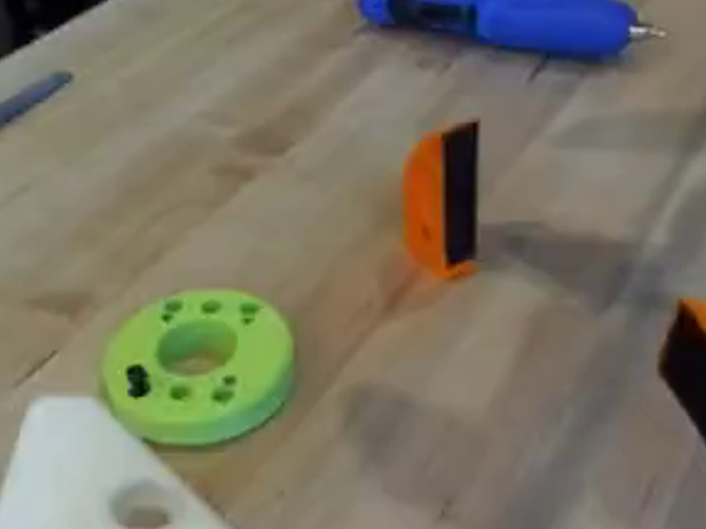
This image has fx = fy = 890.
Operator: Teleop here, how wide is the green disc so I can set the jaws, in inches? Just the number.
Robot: 3.4
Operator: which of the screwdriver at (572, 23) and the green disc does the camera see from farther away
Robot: screwdriver
